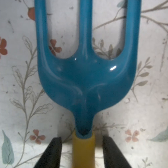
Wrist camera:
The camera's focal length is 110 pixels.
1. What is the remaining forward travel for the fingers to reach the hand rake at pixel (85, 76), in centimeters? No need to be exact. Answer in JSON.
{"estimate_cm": 1}
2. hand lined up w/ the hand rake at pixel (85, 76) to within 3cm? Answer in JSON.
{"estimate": false}
